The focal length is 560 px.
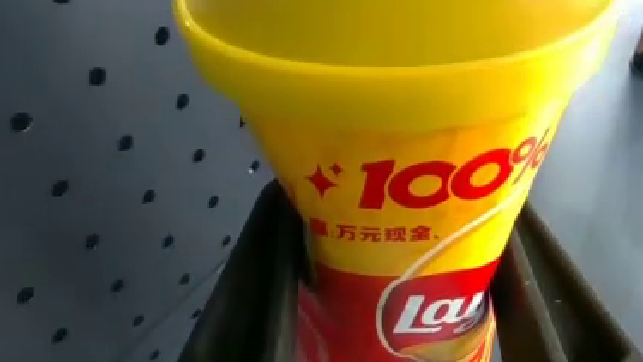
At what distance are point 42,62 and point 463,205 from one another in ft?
0.479

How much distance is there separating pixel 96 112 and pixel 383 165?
0.147m

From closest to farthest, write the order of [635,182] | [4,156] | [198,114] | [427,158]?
[427,158] < [4,156] < [198,114] < [635,182]

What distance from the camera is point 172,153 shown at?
221 millimetres

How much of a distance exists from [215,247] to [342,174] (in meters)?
0.190

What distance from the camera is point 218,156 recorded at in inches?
9.50

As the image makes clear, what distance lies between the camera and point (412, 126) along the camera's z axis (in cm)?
6.4

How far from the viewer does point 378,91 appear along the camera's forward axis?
6.2 cm

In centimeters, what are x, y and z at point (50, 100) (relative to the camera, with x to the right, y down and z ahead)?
(-8.3, -2.4, 17.8)

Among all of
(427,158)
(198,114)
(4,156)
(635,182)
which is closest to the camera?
(427,158)

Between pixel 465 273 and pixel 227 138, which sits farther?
pixel 227 138

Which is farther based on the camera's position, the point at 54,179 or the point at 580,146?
the point at 580,146

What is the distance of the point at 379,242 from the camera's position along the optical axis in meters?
0.082

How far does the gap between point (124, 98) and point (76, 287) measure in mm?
70

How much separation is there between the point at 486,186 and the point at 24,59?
14.7cm

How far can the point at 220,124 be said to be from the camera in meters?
0.238

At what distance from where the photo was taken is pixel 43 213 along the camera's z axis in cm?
18.5

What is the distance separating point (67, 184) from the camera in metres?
0.190

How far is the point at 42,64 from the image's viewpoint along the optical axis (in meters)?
0.173

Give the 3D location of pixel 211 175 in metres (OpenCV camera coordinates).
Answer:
(-0.046, -0.001, 0.241)

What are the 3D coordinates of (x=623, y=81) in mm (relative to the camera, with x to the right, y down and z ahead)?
(228, -75, 411)

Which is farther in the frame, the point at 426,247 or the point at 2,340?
the point at 2,340
